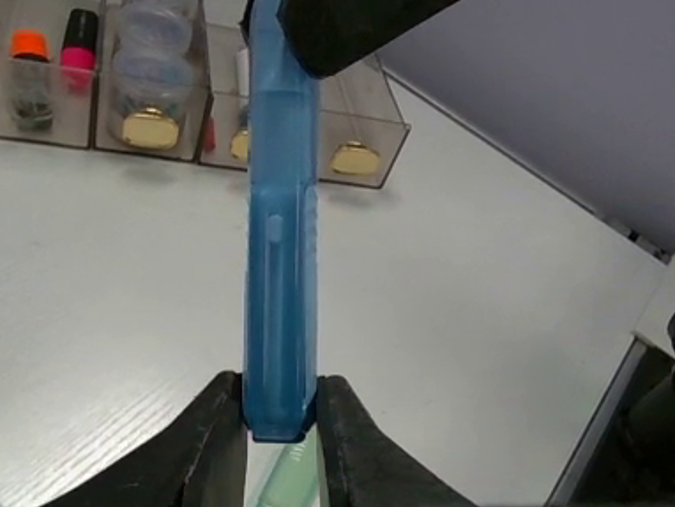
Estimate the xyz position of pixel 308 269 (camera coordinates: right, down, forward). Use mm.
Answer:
(-6, 3, 133)

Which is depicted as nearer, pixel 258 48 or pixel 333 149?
pixel 258 48

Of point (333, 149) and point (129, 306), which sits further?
point (333, 149)

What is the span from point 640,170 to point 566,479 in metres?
0.369

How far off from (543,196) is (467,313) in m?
0.209

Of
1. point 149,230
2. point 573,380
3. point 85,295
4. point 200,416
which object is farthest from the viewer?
point 573,380

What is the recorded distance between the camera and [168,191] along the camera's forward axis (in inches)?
20.17

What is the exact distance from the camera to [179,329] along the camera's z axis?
428 mm

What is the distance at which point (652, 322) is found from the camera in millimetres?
584

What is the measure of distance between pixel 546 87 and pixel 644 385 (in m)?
0.327

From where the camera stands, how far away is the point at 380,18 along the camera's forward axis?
0.123 meters

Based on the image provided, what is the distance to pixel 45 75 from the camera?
47.0 centimetres

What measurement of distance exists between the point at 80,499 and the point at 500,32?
715mm

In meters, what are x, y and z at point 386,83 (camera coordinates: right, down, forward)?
(0.040, -0.142, 0.600)

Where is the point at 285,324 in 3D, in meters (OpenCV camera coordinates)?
(-0.010, 0.013, 0.130)

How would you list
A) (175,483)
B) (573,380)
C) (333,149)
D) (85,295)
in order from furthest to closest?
(333,149) > (573,380) > (85,295) > (175,483)

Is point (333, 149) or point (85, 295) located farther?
point (333, 149)

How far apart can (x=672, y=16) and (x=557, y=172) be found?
0.177 metres

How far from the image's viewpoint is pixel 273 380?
128 millimetres

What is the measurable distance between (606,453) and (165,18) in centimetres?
47.1

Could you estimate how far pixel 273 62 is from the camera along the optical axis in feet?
0.442

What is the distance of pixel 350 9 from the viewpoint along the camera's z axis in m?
0.121

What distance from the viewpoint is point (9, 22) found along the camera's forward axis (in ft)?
1.965
